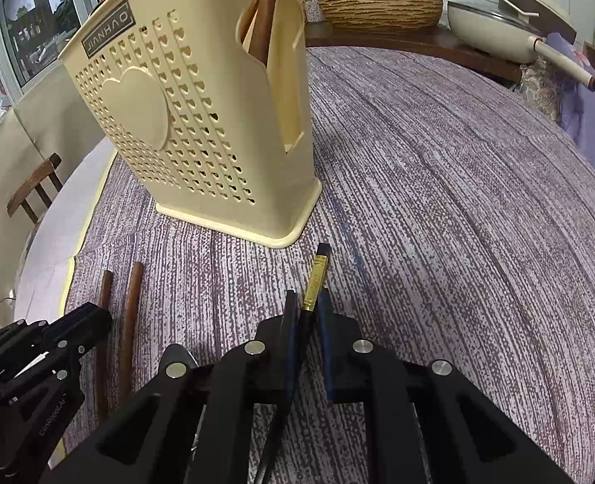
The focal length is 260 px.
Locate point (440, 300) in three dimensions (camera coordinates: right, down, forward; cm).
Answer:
(7.5, 3.2, 11.9)

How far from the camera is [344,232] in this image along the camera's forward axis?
0.502 feet

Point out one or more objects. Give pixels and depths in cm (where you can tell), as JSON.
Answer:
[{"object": "brown utensil", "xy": [264, 24], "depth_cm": 6.8}, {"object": "gold band", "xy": [316, 281]}]

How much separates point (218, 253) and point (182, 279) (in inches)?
1.18

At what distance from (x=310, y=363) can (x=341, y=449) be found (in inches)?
1.84

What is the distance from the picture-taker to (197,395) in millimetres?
63

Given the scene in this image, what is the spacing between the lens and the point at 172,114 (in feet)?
0.299

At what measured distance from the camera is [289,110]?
4.34 inches

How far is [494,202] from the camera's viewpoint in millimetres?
145

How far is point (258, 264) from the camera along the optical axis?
5.91 inches

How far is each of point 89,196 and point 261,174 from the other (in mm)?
281

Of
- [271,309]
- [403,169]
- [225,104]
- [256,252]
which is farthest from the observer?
[403,169]

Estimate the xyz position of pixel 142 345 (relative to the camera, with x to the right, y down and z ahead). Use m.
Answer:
(-0.096, 0.065, 0.129)

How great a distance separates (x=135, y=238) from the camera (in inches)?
7.09

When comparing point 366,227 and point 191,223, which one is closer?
point 366,227

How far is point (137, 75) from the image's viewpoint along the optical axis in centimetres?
7.5

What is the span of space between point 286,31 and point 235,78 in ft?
0.124

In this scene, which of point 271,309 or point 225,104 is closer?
point 225,104
